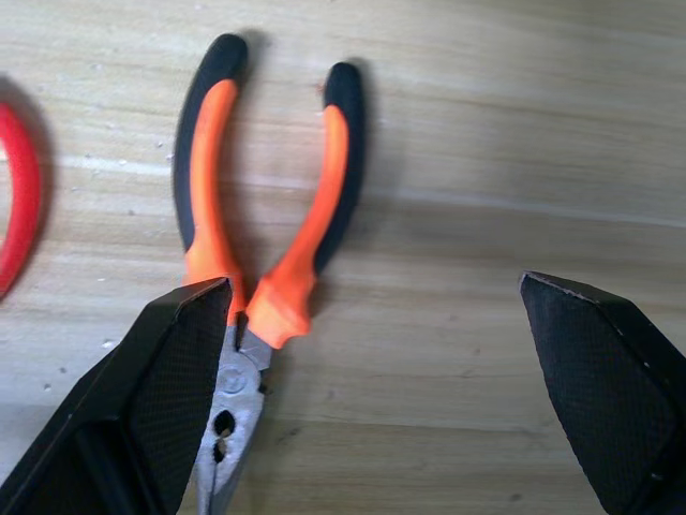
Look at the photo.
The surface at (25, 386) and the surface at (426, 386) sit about 0.139 metres from each other.
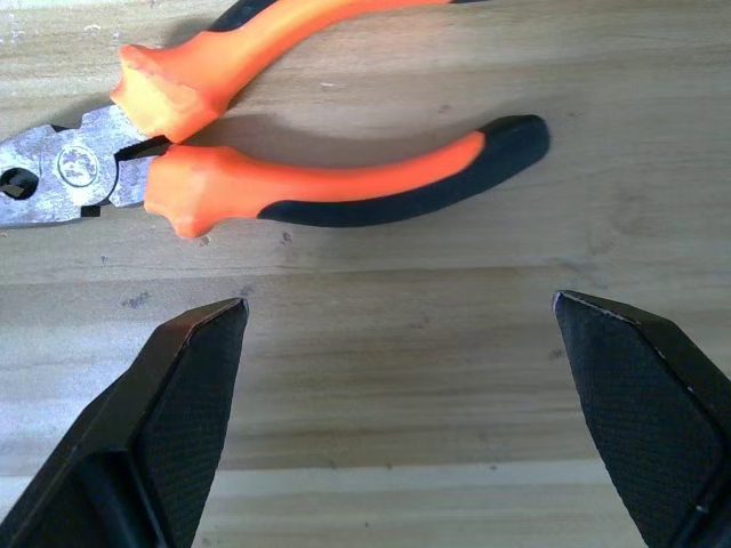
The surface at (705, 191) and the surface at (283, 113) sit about 0.110 metres from each other.
